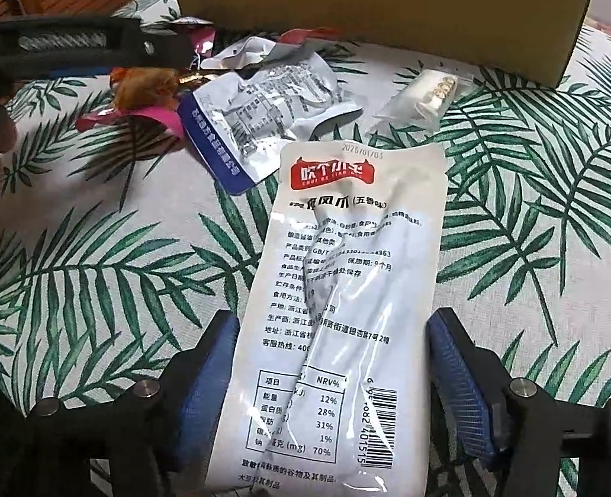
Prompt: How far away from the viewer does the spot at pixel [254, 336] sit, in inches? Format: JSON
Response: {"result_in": 4.7}

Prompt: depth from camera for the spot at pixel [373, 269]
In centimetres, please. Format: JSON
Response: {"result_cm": 12.3}

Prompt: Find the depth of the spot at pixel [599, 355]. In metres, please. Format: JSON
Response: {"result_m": 0.106}

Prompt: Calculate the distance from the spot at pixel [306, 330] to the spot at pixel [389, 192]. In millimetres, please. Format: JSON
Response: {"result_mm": 63}

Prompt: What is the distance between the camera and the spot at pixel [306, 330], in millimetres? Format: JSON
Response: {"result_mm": 120}

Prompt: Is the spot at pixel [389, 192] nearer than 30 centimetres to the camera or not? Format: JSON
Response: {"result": true}

